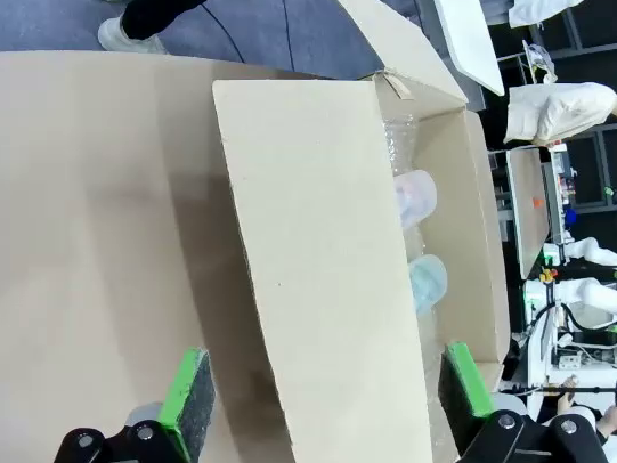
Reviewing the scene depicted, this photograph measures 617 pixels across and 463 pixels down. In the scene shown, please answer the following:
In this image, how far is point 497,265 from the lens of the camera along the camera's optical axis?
0.53 meters

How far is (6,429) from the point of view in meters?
0.16

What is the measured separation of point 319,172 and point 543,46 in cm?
469.1

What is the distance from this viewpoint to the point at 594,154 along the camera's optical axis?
3641 millimetres

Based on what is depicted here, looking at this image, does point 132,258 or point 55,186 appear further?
point 132,258

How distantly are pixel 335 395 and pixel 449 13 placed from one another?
961mm

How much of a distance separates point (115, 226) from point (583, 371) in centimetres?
498.2

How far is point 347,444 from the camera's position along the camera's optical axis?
0.26 meters

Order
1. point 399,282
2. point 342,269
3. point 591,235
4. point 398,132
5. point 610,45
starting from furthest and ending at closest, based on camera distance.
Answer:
point 591,235 → point 610,45 → point 398,132 → point 399,282 → point 342,269

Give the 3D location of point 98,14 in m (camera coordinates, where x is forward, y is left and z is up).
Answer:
(1.060, 0.663, 0.686)

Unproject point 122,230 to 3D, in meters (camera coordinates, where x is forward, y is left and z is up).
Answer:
(0.236, 0.114, 0.001)

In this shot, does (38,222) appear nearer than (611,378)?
Yes

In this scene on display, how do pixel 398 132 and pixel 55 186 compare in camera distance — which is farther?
pixel 398 132

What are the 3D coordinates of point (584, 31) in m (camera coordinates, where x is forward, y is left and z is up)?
(3.302, -2.886, 2.142)

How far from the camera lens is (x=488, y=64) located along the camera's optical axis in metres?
1.12

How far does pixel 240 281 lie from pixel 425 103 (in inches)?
10.91

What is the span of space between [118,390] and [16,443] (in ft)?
0.24

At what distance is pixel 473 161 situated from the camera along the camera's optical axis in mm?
497

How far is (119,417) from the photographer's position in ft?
0.71

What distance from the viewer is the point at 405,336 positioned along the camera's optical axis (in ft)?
0.97

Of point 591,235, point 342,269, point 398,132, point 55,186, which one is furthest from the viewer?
point 591,235

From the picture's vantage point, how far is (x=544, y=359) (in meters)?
2.01

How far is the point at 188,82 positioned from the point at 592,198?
473.5 cm
